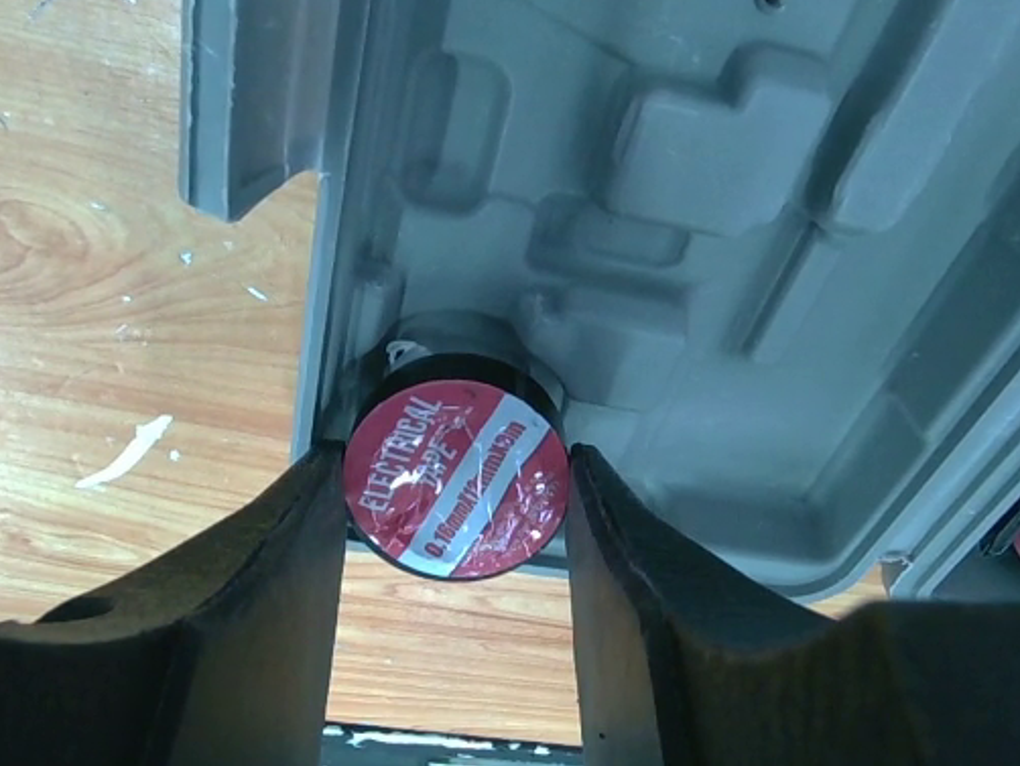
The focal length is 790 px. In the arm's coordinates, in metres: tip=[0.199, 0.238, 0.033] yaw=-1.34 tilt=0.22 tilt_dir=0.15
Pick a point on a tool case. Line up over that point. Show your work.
Tool case: pixel (781, 155)
Where the gripper would land: (459, 466)
Gap right in the picture ≈ 0.049 m
Gap up in the picture ≈ 0.059 m
Picture right, in the arm's axes = (cos(yaw), sin(yaw)) = (cos(-1.34), sin(-1.34)) = (0.229, -0.973)
Picture up, in the arm's axes = (-sin(yaw), cos(yaw)) = (0.973, 0.229)
Move = gap right · picture right + gap up · picture up = 0.049 · (0.229, -0.973) + 0.059 · (0.973, 0.229) = (0.069, -0.034) m
Goal = tip + move = (0.199, 0.238) + (0.069, -0.034) = (0.268, 0.204) m
Distance to move = √(0.069² + (-0.034)²) = 0.077 m
Already lined up (within 0.02 m)? 0.077 ≥ 0.02, so no
